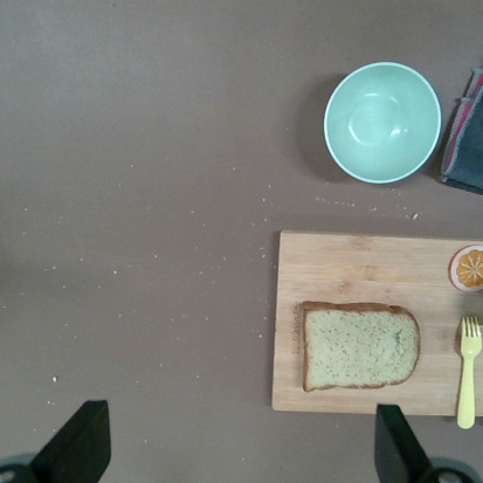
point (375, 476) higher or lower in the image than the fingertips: Lower.
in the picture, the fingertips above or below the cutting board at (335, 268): Below.
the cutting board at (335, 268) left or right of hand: Right.
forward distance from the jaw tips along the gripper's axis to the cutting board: 37.8 centimeters.
